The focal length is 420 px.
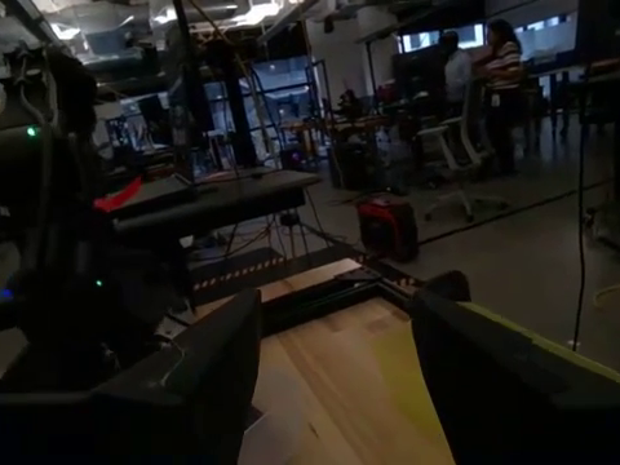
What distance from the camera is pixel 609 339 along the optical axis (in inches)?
68.98

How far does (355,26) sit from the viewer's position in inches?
193.30

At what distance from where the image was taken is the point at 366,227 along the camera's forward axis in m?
3.112

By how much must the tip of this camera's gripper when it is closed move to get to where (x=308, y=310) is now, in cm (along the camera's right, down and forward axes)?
(-1.1, 9.9, 52.1)

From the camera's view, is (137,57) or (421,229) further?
(137,57)

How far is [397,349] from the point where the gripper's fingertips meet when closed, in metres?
0.353

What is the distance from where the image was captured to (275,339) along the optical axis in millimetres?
594

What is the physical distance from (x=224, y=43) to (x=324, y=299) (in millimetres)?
755

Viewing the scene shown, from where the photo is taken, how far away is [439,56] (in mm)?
3802

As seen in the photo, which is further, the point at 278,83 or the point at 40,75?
the point at 278,83

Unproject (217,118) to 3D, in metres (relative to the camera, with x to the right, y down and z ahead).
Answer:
(-0.209, -0.257, 0.938)

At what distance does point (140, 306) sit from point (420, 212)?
3.485 metres

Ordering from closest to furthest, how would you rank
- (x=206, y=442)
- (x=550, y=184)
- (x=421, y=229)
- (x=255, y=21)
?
(x=206, y=442)
(x=421, y=229)
(x=550, y=184)
(x=255, y=21)

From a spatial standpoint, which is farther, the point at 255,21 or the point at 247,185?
the point at 255,21

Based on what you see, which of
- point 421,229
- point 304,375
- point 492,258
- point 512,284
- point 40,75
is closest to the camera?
point 40,75

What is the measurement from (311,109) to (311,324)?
4569mm

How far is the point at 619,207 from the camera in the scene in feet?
9.580

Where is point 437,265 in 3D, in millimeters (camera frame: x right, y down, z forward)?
(810, 210, 2698)

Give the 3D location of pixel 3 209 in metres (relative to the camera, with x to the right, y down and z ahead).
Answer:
(-0.226, -0.017, 0.301)

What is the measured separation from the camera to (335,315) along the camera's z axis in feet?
2.050

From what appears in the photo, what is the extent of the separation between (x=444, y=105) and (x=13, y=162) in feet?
12.563

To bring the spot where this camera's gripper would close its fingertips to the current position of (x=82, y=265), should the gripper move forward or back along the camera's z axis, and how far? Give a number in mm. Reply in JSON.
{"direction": "forward", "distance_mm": 185}

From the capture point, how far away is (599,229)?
270.2 centimetres

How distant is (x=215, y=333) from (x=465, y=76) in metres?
3.888

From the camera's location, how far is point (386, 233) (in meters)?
2.907

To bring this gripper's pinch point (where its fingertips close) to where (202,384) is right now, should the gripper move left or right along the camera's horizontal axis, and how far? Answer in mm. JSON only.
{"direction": "left", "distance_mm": 24}

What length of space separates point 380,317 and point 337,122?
4.524 meters
